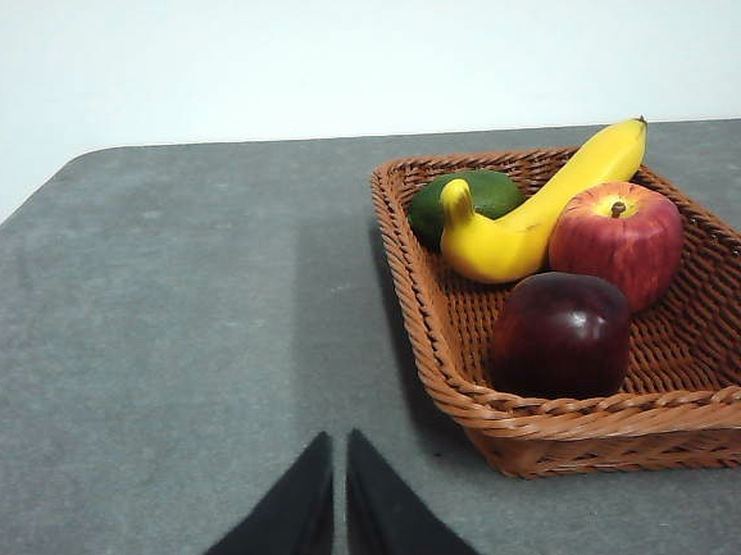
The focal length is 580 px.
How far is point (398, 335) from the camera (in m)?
0.357
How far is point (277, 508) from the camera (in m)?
0.090
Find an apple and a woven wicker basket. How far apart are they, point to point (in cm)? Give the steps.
Apple: at (616, 239), depth ≈ 31.0 cm
Woven wicker basket: at (690, 408), depth ≈ 21.0 cm
Difference across the image ≈ 7.5 cm
Depth difference = 31.0 − 21.0 = 10.0 cm
Distance = √(difference across the image² + depth difference²) = √(7.5² + 10.0²) = 12.5 cm
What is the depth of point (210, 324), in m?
0.372
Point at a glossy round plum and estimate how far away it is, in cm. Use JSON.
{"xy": [560, 333], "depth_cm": 25.5}
